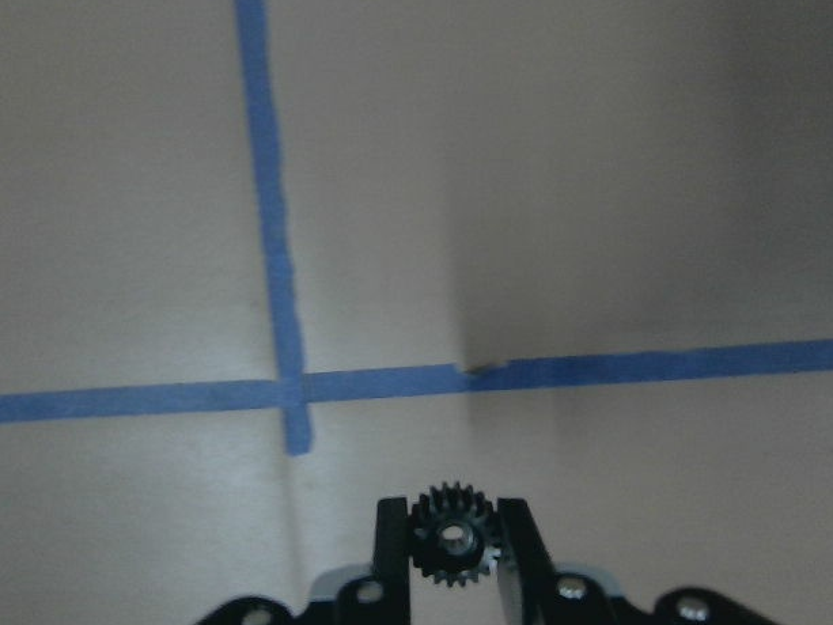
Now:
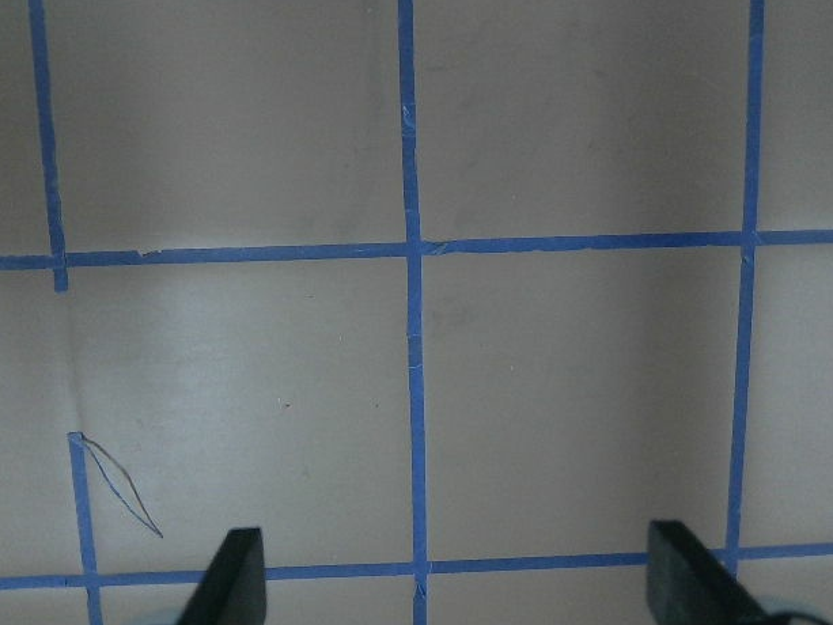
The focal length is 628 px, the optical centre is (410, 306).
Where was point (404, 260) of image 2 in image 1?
out of view
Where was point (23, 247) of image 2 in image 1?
[224, 364]
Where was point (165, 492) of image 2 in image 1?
out of view
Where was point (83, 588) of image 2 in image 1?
out of view
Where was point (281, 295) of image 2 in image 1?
[768, 443]
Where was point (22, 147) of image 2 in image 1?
[220, 154]
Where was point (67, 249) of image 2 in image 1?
[313, 363]
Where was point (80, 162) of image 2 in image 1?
[342, 179]
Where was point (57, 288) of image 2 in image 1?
[293, 444]
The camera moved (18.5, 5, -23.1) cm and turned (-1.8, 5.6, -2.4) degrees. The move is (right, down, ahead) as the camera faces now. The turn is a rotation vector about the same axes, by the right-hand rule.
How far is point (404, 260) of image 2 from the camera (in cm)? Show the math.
In image 1: out of view, so can't triangulate
Depth: about 44.5 cm
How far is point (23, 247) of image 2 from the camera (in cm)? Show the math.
In image 1: (224, 364)
Lens distortion: small
Corrected for the turn = (224, 364) rotated by (1.8, -5.6, 2.4) degrees = (154, 336)
Parallax in x = 154 - 23 = 131 px
Pixels from centre = 154 - 410 = -256 px
Depth = (focal length * move right - pixels from centre * move ahead) / parallax = (628 * 18.5 - (-256) * (-23.1)) / 131 = (11618 - 5913.6) / 131 = 5704.4 / 131 = 43.5 cm
